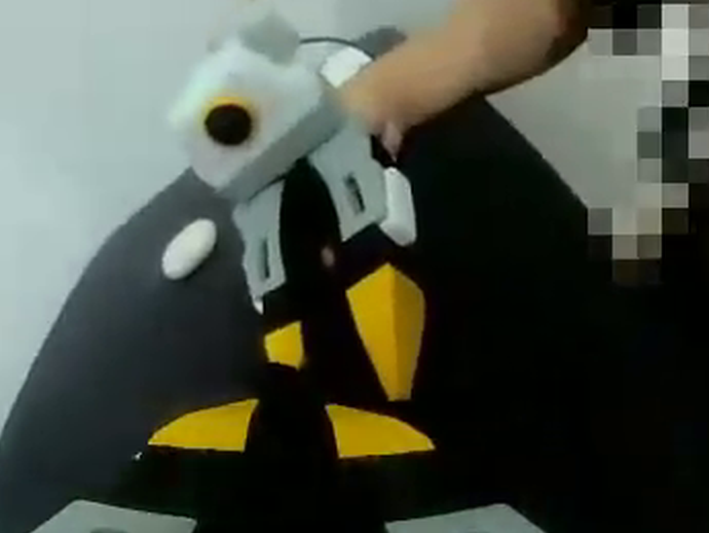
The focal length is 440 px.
(1) What is the distance between the camera and the dark mat seen at [97, 379]? [centimetres] Leave out the unit.
Solution: 35.0
(2) Estimate the true distance between the dark mat seen at [97, 379] and point [204, 352]. [centimetres] Leave out the unit.
Solution: 16.7
(3) Need depth of point [204, 352] from the camera. [centimetres] Leave out the unit.
Solution: 27.4
(4) Of the two, point [508, 196] and point [459, 126], which is closest to the camera?
Solution: point [508, 196]
(5) Where along the depth axis is point [249, 85], counting from the camera? [centimetres] Leave out the unit.
Solution: 17.8
